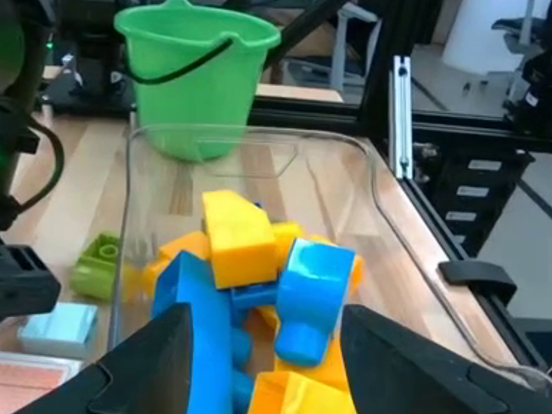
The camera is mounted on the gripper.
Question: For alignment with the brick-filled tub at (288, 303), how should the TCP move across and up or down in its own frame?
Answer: Move 1.9 centimetres to the right and 5.3 centimetres down.

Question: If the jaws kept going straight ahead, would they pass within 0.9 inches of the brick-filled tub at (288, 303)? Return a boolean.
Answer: false

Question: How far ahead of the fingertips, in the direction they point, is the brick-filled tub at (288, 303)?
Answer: 11.7 centimetres ahead.

